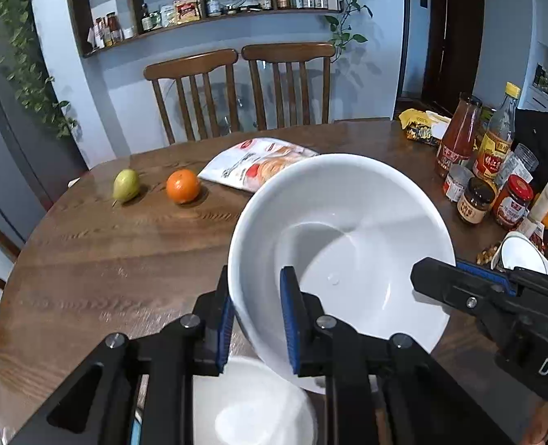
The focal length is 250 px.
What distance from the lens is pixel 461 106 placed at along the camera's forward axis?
0.336 m

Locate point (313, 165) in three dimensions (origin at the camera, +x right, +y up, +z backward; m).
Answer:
(0.021, 0.030, -0.129)

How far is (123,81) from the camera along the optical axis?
1.035 metres

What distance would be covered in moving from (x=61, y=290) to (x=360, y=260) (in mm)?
448

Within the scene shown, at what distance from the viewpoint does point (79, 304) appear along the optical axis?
0.286 metres

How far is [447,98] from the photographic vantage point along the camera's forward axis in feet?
7.879

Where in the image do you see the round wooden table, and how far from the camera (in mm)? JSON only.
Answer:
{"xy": [118, 262], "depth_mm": 341}

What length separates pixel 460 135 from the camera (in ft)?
1.188

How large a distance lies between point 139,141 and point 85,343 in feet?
4.606

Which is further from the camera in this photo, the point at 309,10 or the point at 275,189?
the point at 309,10

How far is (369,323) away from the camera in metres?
0.138

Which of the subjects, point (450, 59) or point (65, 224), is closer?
point (65, 224)

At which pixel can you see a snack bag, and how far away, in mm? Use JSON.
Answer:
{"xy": [257, 166], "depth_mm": 410}

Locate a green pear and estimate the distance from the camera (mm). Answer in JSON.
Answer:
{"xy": [126, 185], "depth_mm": 408}

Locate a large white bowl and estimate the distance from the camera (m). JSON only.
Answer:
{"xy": [343, 250], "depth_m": 0.156}

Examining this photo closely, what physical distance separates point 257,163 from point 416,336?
1.190 feet

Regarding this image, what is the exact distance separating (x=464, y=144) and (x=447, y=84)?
10.411 feet

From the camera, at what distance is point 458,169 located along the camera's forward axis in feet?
1.238

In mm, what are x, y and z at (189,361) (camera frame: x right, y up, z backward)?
(-25, -43, -65)

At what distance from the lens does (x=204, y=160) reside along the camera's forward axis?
513 millimetres
